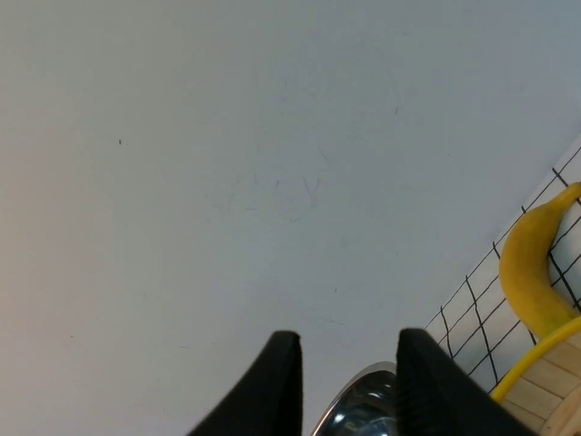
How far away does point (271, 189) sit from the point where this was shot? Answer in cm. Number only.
56.8
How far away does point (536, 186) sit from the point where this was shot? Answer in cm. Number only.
54.1
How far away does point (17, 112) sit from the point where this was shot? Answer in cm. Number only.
54.8
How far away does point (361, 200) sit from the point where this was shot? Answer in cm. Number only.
56.6
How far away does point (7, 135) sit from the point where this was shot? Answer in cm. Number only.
55.9
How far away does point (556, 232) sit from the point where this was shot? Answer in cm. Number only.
46.5
